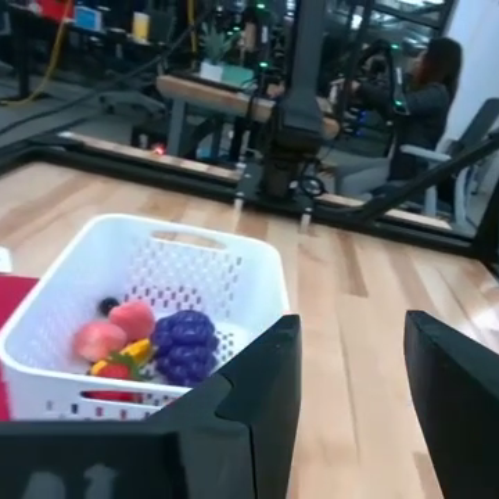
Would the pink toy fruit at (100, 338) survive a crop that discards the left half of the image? no
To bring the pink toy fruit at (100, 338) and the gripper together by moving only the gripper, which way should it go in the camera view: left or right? left
